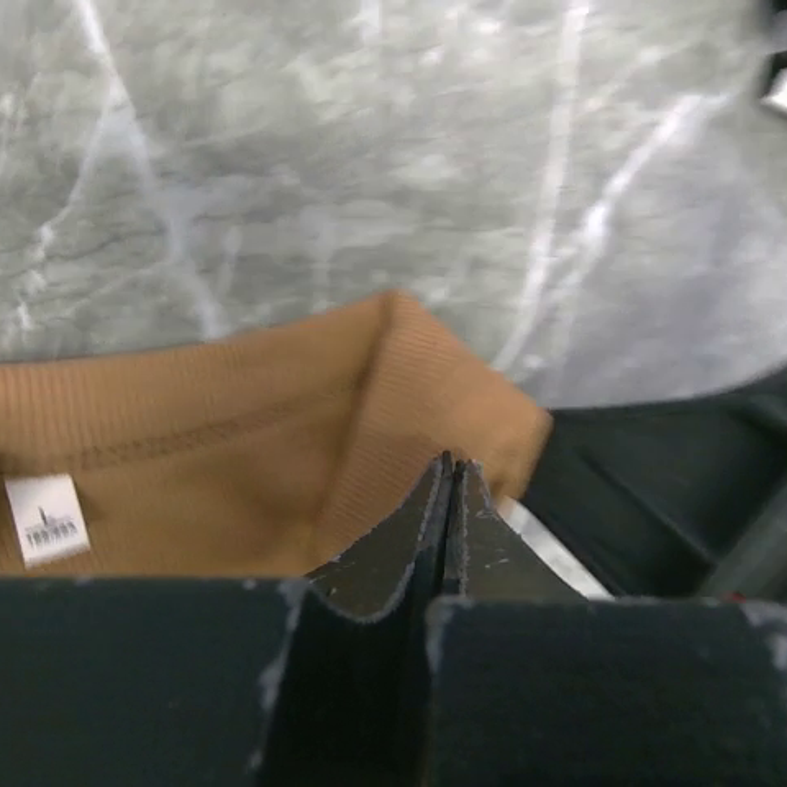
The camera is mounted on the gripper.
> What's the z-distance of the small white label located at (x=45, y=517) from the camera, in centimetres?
Depth: 12.4 centimetres.
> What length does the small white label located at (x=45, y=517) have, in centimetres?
About 1.7 centimetres, I think.
